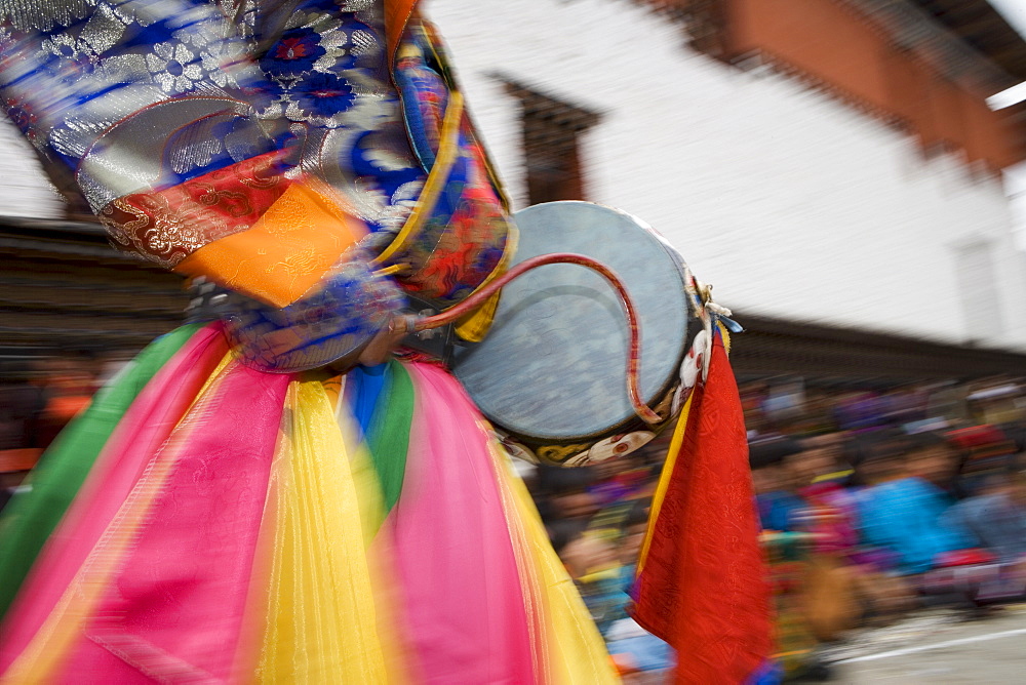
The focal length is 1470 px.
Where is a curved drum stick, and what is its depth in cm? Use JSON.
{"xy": [541, 263], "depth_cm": 227.4}
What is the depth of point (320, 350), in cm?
198.3
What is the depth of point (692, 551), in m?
2.384
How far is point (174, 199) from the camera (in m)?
1.947
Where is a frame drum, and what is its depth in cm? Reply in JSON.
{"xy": [581, 337], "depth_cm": 245.3}
